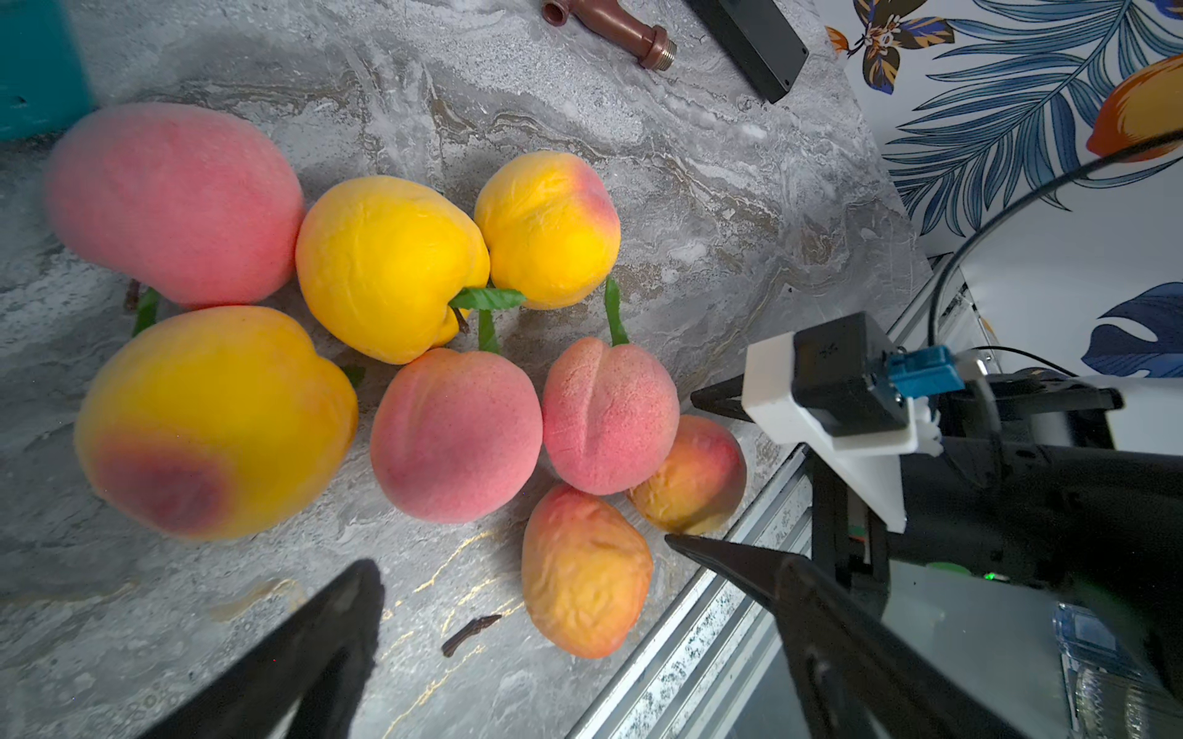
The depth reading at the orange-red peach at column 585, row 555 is 198 millimetres.
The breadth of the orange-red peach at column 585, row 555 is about 64 millimetres.
